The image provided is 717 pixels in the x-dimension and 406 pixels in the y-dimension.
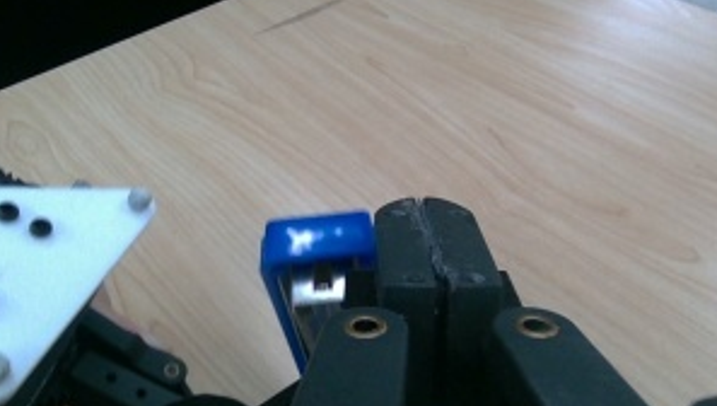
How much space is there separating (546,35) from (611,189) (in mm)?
167

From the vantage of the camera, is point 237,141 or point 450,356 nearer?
point 450,356

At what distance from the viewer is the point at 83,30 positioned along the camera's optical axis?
67.1 cm

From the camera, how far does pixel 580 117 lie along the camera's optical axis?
13.27 inches

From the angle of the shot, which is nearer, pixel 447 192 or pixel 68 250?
pixel 68 250

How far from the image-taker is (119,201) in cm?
13.2

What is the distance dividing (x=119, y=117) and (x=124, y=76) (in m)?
0.05

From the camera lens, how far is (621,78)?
362 mm

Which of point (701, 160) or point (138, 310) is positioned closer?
point (138, 310)

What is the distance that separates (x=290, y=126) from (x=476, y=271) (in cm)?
28.3

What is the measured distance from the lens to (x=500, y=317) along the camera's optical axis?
73 millimetres

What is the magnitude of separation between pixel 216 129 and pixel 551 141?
216mm

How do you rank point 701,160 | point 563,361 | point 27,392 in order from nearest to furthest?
1. point 563,361
2. point 27,392
3. point 701,160

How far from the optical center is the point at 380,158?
1.056 ft

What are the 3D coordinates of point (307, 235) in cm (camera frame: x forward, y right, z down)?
(9.1, -0.9, 0.6)

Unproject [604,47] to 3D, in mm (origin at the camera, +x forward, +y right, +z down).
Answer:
(389, 185, -117)

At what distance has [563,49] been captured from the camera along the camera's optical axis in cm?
39.1

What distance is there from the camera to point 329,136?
33.9cm

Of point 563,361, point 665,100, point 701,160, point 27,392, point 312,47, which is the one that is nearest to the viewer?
point 563,361

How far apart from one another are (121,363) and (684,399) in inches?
8.55

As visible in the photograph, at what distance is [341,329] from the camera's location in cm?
6.9

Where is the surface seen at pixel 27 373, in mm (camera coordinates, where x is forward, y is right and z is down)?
(98, -61, 32)

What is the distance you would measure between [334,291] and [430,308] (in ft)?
0.07
